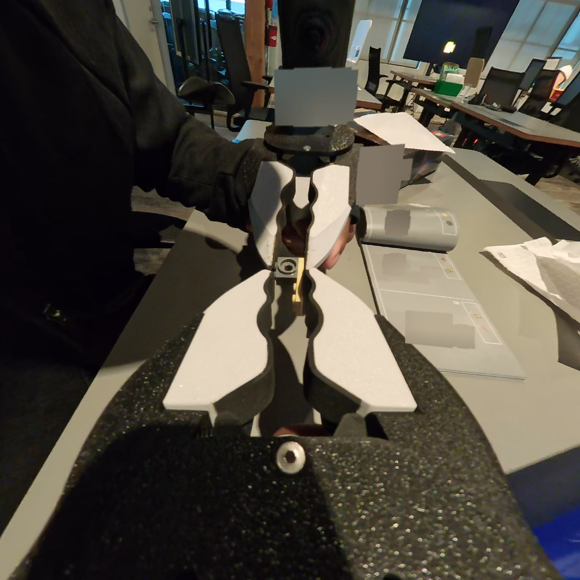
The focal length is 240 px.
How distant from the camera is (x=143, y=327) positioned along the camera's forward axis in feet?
0.712

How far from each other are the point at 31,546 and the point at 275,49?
479.2cm

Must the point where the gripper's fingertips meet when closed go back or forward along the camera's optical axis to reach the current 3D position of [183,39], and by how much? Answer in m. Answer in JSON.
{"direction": "forward", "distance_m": 1.247}

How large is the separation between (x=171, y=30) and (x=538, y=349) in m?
5.061

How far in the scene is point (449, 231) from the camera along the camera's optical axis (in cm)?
32.6

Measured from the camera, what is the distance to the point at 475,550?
0.039 meters

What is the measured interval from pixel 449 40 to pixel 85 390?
7042 millimetres

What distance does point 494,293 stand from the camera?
305mm

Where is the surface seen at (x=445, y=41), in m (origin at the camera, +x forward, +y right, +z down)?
(4.493, 2.864, -4.587)

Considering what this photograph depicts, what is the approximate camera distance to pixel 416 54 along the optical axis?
464.2 centimetres

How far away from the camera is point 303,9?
0.458ft

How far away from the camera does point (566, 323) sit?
28.3 cm

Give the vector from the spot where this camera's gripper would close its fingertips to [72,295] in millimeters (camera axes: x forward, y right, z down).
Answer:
(38, -163, 14)

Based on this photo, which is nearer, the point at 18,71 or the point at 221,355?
the point at 221,355

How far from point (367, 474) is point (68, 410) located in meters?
0.224

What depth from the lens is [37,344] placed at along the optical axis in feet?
0.525

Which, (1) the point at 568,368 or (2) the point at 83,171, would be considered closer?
(2) the point at 83,171

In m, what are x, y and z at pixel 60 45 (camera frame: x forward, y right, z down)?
(0.143, -0.135, -0.144)

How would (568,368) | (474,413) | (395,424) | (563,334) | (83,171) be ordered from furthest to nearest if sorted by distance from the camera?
(563,334)
(568,368)
(474,413)
(83,171)
(395,424)

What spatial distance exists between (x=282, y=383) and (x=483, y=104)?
3904 mm

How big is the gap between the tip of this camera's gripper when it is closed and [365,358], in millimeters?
78

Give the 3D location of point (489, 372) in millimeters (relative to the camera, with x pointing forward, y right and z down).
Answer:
(221, 181, 75)

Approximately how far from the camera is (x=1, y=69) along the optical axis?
12.2cm

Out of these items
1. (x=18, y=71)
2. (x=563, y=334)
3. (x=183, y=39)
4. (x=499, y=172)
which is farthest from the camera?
(x=183, y=39)

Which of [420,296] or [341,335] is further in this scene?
[420,296]

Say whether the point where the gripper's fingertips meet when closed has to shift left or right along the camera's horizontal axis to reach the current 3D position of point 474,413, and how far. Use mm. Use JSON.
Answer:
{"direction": "right", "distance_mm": 150}

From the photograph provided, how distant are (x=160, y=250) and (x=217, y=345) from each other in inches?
56.43
